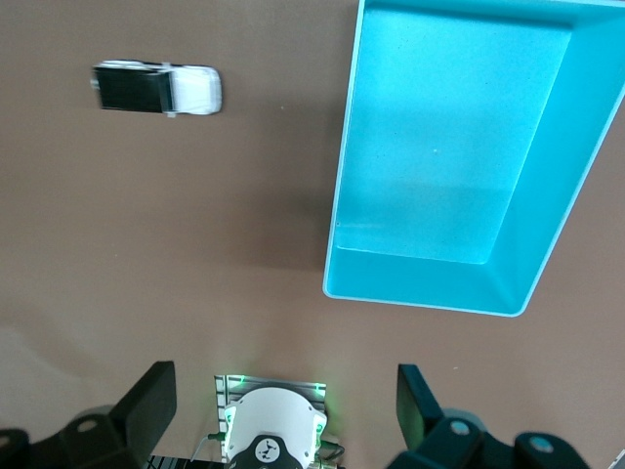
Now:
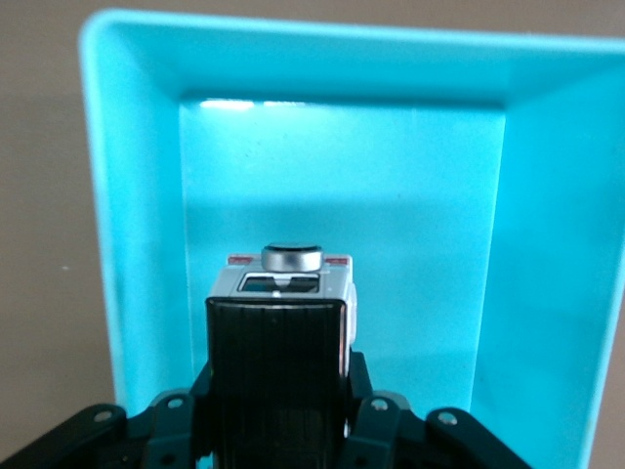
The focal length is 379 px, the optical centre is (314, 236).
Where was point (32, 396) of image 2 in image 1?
[256, 180]
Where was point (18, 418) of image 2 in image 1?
[247, 191]
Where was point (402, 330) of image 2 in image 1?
[470, 170]
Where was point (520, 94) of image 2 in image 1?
[582, 20]
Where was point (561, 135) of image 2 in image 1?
[598, 51]
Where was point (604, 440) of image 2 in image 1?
[582, 260]
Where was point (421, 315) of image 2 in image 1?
[484, 162]
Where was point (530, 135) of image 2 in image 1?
[582, 49]
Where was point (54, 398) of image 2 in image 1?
[266, 183]
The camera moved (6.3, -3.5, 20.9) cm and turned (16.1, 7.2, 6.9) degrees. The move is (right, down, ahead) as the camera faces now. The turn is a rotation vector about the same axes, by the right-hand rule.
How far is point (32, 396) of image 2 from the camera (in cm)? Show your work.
Match in image 1: (256, 180)
Lens distortion: small
Without the rotation = (256, 180) rotated by (-16.1, -7.2, -6.9) degrees = (206, 298)
Shift in x = 206 - 32 = 174 px
Pixels from centre = 206 - 314 = -108 px
Depth = (focal length * move right - pixels from centre * move ahead) / shift = (379 * 6.3 - (-108) * 20.9) / 174 = (2387.7 - (-2257.2)) / 174 = 4644.9 / 174 = 26.7 cm
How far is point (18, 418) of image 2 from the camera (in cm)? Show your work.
Match in image 1: (247, 191)
Lens distortion: small
Without the rotation = (247, 191) rotated by (-16.1, -7.2, -6.9) degrees = (197, 310)
Shift in x = 197 - 18 = 179 px
Pixels from centre = 197 - 314 = -117 px
Depth = (focal length * move right - pixels from centre * move ahead) / shift = (379 * 6.3 - (-117) * 20.9) / 179 = (2387.7 - (-2445.3)) / 179 = 4833 / 179 = 27.0 cm
